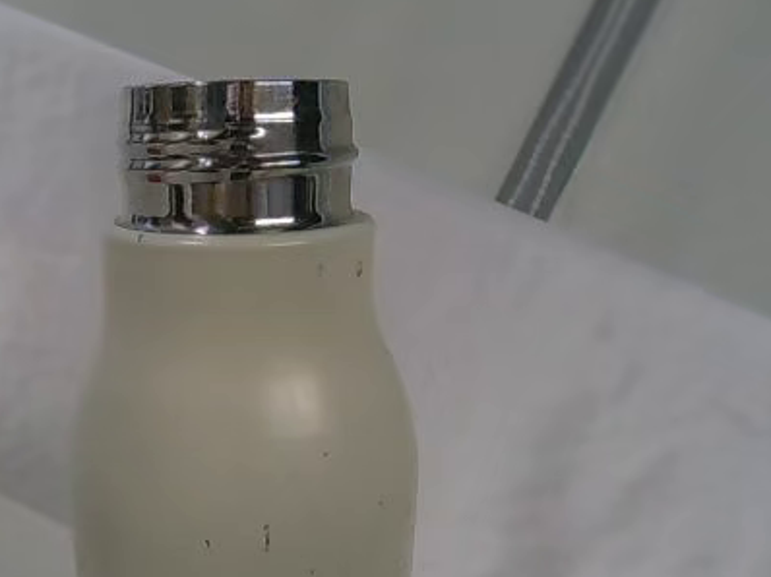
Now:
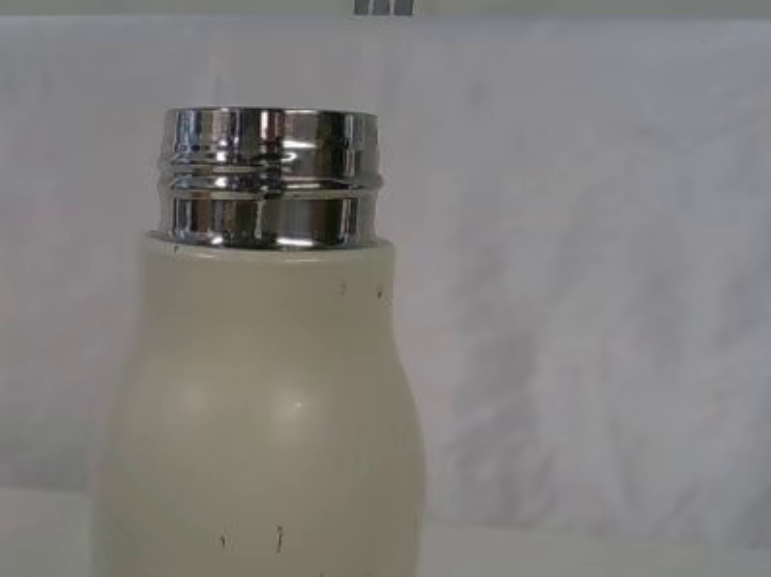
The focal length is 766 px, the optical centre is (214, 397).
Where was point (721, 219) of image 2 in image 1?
out of view
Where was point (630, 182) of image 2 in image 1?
[711, 456]
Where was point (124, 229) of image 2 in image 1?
hidden
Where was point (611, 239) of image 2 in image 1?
[675, 498]
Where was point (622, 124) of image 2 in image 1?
[724, 403]
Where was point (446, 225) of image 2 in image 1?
[532, 428]
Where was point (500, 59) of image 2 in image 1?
[638, 303]
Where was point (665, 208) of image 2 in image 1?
[734, 490]
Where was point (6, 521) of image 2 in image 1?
[32, 550]
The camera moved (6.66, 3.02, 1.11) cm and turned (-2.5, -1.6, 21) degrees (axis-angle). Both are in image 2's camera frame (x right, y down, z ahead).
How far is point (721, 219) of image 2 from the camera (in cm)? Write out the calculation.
In image 1: out of view, so can't triangulate
Depth by eye ≈ 47.1 cm
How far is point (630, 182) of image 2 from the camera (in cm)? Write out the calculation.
In image 1: (711, 456)
Lens distortion: small
Corrected for the turn = (711, 456) rotated by (2.5, 1.6, -21) degrees = (725, 234)
Disparity in x = 725 - 630 = 95 px
Pixels from centre = 725 - 214 = 511 px
Depth = (focal length * move right - pixels from centre * move ahead) / disparity = (766 * 6.66 - 511 * 1.11) / 95 = (5101.56 - 567.21) / 95 = 4534.35 / 95 = 47.7 cm
